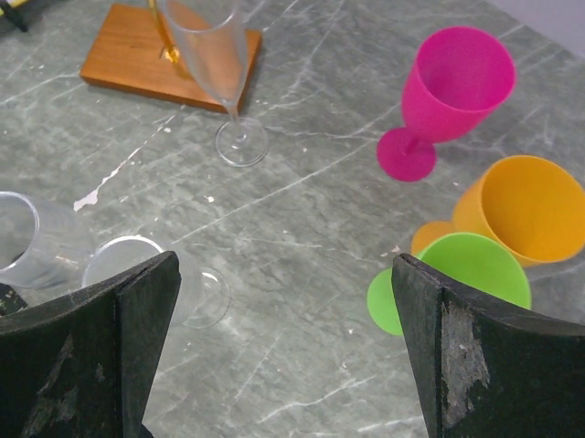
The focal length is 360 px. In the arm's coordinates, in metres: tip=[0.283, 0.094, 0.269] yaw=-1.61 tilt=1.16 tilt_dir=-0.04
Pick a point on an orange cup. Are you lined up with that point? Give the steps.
Orange cup: pixel (525, 204)
Going straight down, the gripper lands at: (297, 295)
Gap right in the picture ≈ 0.195 m
Gap up in the picture ≈ 0.070 m
Picture right, in the arm's axes = (cos(yaw), sin(yaw)) = (cos(-1.61), sin(-1.61)) = (-0.039, -0.999)
Picture up, in the arm's axes = (-sin(yaw), cos(yaw)) = (0.999, -0.039)
Move = gap right * picture right + gap up * picture up = 0.195 * (-0.039, -0.999) + 0.070 * (0.999, -0.039) = (0.062, -0.198) m
Goal = tip + move = (0.283, 0.094) + (0.062, -0.198) = (0.345, -0.104) m
Distance to move = sqrt(0.062^2 + (-0.198)^2) = 0.207 m
Lined up (within 0.02 m)? 0.207 >= 0.02, so no
